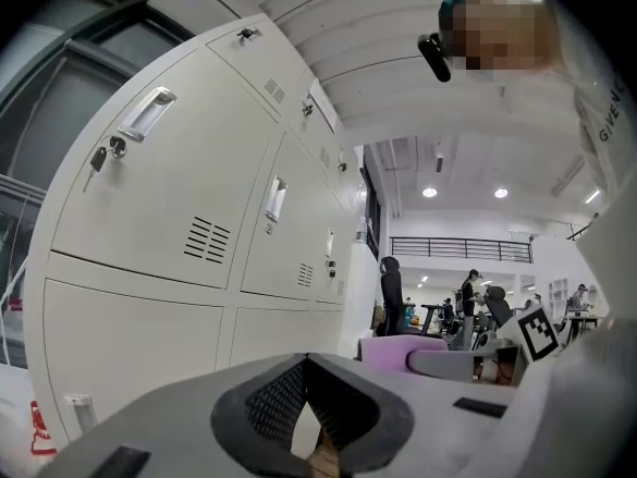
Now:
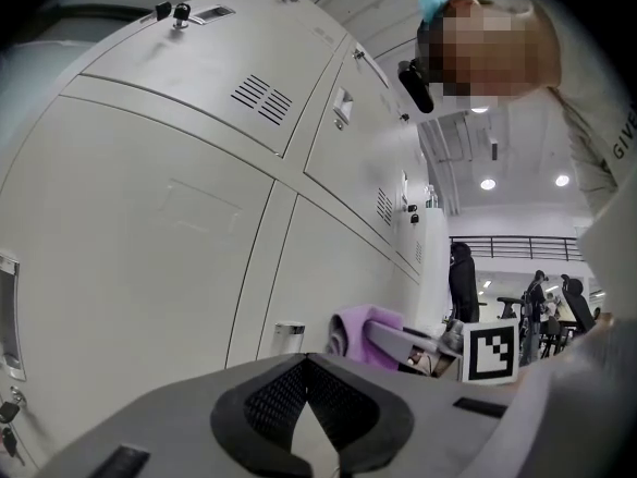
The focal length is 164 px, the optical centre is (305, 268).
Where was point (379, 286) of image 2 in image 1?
[300, 332]
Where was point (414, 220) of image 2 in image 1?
[331, 274]
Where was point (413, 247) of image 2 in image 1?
[334, 288]
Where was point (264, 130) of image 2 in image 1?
[212, 274]
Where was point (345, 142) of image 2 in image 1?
[274, 241]
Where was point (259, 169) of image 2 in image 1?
[214, 305]
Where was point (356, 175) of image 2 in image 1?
[281, 267]
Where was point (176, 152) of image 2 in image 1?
[166, 316]
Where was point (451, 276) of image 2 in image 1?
[383, 283]
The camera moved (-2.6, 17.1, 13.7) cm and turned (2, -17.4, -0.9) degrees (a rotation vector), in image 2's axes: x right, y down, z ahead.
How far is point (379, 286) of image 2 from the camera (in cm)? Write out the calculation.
Match in image 1: (300, 332)
Lens distortion: small
Without the rotation = (300, 332) rotated by (-2, 17.4, 0.9) degrees = (350, 342)
Disparity in y = 342 - 286 = 56 px
Pixels from centre = 342 - 268 = 74 px
Depth = (focal length · move down - pixels from centre · move ahead) / disparity = (164 · 17.1 - 74 · 13.7) / 56 = (2804.4 - 1013.8) / 56 = 1790.6 / 56 = 32.0 cm
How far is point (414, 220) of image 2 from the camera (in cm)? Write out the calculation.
Match in image 1: (331, 274)
Lens distortion: too large to triangulate
Depth by eye ≈ 37.5 cm
